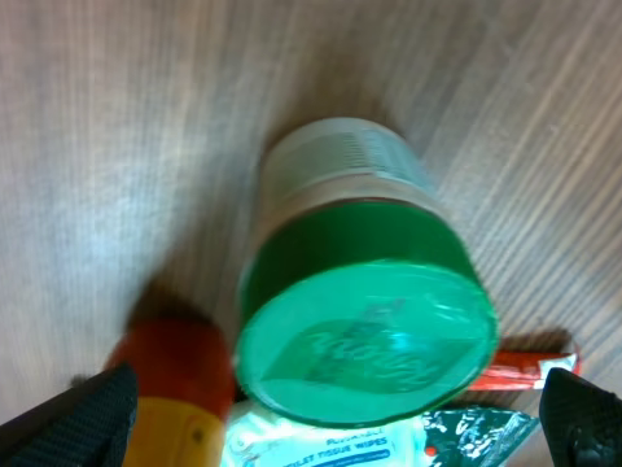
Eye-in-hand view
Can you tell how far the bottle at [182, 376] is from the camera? About 17.9 centimetres
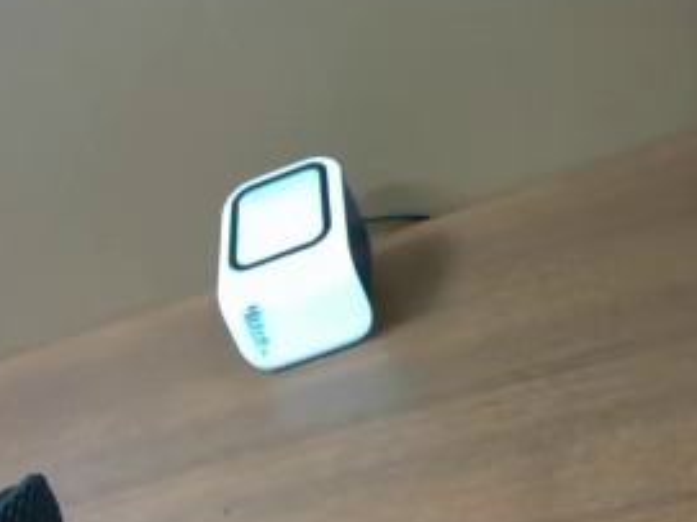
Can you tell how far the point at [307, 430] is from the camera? About 47.4 centimetres
